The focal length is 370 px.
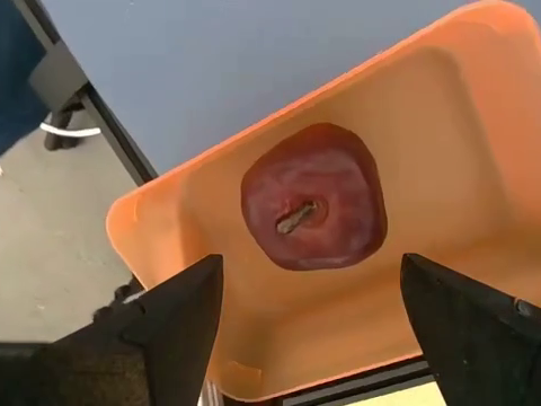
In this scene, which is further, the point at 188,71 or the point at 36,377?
the point at 188,71

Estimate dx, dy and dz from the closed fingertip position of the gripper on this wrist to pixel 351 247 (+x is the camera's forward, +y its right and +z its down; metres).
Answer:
(0.058, 0.025, 0.002)

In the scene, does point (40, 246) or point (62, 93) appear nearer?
point (62, 93)

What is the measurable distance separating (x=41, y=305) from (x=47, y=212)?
1.310 ft

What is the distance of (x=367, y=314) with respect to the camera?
0.208 metres

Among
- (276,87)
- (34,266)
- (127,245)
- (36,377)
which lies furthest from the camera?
(34,266)

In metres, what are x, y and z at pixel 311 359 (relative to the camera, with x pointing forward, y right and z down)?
(0.208, 0.024, 0.090)

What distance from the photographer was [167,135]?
0.227 metres

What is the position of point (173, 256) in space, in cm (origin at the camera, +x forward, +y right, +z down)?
(20.0, -5.3, 2.9)

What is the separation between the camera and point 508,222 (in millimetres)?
194

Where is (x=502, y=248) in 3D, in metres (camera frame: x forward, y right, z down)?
(0.195, 0.127, 0.025)

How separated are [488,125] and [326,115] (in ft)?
0.267

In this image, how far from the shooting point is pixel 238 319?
0.237 m

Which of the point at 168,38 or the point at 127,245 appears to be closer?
the point at 127,245

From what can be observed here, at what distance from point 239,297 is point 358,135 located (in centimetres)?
12.7

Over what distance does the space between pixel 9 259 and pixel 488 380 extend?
1.528m

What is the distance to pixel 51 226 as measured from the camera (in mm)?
1165

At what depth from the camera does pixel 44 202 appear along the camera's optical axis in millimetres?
1133

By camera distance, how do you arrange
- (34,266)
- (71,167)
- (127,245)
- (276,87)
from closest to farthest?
(127,245) → (276,87) → (71,167) → (34,266)

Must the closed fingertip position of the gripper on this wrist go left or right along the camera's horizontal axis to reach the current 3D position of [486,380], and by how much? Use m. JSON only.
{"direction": "right", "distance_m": 0.029}

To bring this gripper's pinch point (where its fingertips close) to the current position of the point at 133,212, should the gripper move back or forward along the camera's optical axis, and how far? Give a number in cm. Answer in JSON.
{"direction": "forward", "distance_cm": 6.0}

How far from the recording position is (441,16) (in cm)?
17.6

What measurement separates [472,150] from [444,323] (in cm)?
14.0

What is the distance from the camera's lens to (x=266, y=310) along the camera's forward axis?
24.0cm

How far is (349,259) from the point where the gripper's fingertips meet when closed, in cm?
6.6

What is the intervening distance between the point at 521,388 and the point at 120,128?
221 millimetres

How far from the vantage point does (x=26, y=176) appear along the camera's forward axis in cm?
110.5
